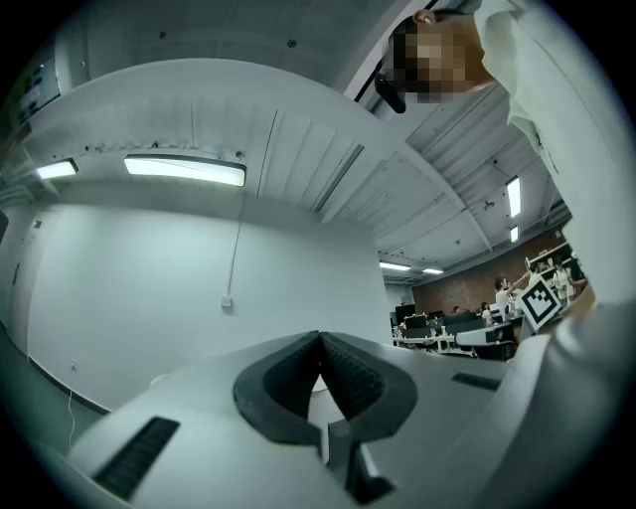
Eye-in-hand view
Operator: Distance of pixel column 248, row 322 relative to pixel column 193, row 257?
A) 0.41 m B) 0.82 m
Robot: B)
Operator: Distance of pixel column 373, row 161 relative to pixel column 235, row 149?
A) 4.15 m B) 1.35 m C) 2.37 m D) 7.29 m
Robot: B)
Operator: Distance of pixel column 241, row 289 relative to pixel column 257, row 212?
A) 0.94 m B) 0.50 m C) 1.78 m D) 0.27 m
Robot: A)
Operator: What's the depth to pixel column 264, row 165?
A) 2.80 m B) 1.40 m
Robot: B)
Operator: Is pixel column 257, row 212 farther from the camera than pixel column 373, row 161?
A) Yes B) No
Robot: A)
Operator: What distance separates pixel column 248, row 322 from the camera?
A) 1.21 m B) 0.69 m
Robot: A)
